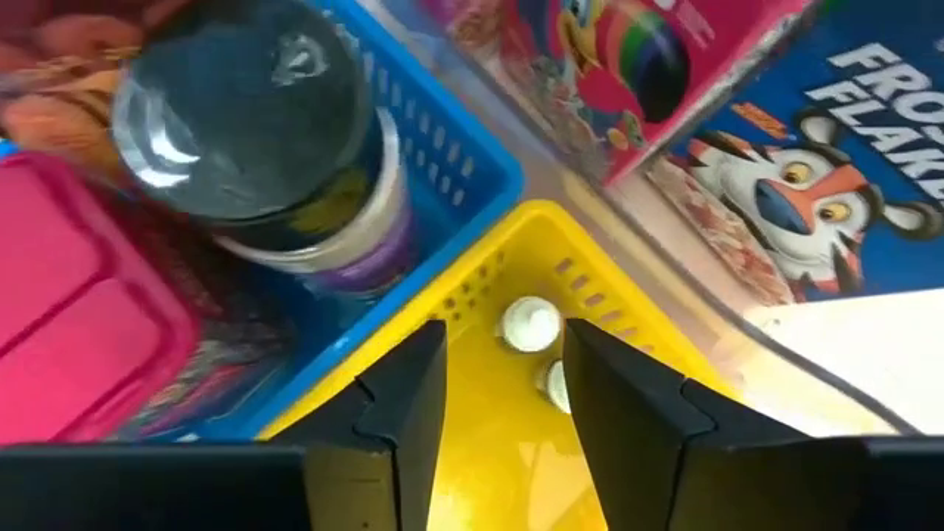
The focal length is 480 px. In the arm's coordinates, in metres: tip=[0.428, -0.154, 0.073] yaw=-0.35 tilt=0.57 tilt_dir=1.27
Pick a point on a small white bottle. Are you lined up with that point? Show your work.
Small white bottle: pixel (530, 323)
Spot straight below the gripper: (508, 351)
Offset right in the image ≈ 0.006 m
Offset up in the image ≈ 0.007 m
Image right, in the arm's axes = (cos(yaw), sin(yaw)) = (cos(-0.35), sin(-0.35)) = (0.939, -0.343)
Image up, in the arm's axes = (-sin(yaw), cos(yaw)) = (0.343, 0.939)
Move = offset right * image right + offset up * image up = 0.006 * (0.939, -0.343) + 0.007 * (0.343, 0.939) = (0.008, 0.005) m
Target = tip + move = (0.428, -0.154) + (0.008, 0.005) = (0.436, -0.149) m
Distance to move = sqrt(0.008^2 + 0.005^2) = 0.009 m
Lined up (within 0.02 m)? 0.009 < 0.02, so yes
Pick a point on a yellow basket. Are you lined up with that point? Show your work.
Yellow basket: pixel (487, 457)
Spot straight below the gripper: (508, 351)
Offset right in the image ≈ -0.007 m
Offset up in the image ≈ -0.038 m
Image right, in the arm's axes = (cos(yaw), sin(yaw)) = (cos(-0.35), sin(-0.35)) = (0.939, -0.343)
Image up, in the arm's axes = (-sin(yaw), cos(yaw)) = (0.343, 0.939)
Move = offset right * image right + offset up * image up = -0.007 * (0.939, -0.343) + (-0.038) * (0.343, 0.939) = (-0.020, -0.033) m
Target = tip + move = (0.428, -0.154) + (-0.020, -0.033) = (0.408, -0.187) m
Distance to move = sqrt((-0.020)^2 + (-0.033)^2) = 0.039 m
Lined up (within 0.02 m)? 0.039 >= 0.02, so no
